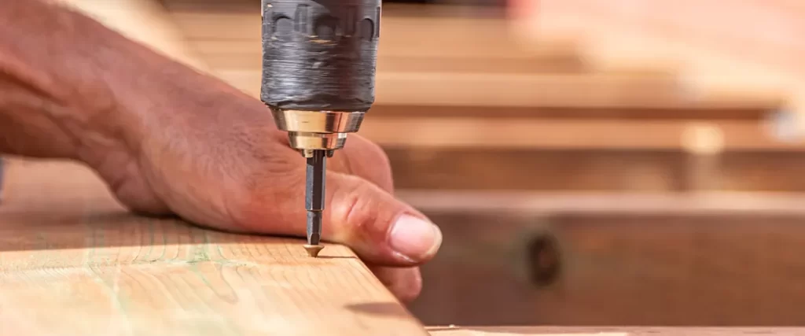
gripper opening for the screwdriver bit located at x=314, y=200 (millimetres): 6
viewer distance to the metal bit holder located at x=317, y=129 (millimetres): 478
